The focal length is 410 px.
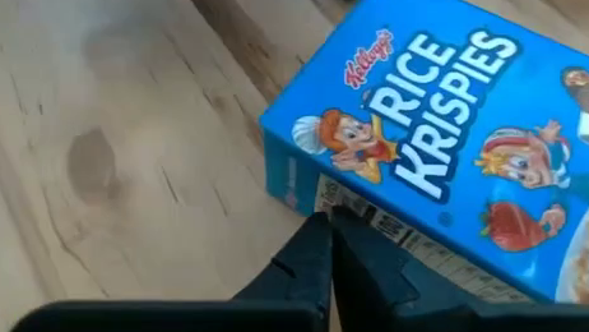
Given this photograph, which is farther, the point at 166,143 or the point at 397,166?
the point at 166,143

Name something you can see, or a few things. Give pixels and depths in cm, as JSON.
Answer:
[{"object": "blue box", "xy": [476, 176], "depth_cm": 9.5}]

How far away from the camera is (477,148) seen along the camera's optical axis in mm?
99

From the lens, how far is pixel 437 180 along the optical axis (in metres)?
0.10

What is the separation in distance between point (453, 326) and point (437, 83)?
0.08 meters

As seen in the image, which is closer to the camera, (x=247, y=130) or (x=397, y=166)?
(x=397, y=166)

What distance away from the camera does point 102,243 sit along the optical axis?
132 mm

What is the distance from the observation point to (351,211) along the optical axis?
0.10 m

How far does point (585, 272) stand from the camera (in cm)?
8.7

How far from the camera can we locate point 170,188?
140 mm

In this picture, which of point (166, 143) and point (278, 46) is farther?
point (278, 46)

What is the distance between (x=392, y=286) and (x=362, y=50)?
0.07m

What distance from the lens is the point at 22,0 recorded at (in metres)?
0.18

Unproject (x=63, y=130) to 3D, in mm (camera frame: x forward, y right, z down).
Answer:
(149, -85, -13)

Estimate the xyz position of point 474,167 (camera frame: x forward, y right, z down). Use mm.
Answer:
(96, 42, 0)

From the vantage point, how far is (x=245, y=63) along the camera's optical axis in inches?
6.46

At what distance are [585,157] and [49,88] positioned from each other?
17.7 centimetres

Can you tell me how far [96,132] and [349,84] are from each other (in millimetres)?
97
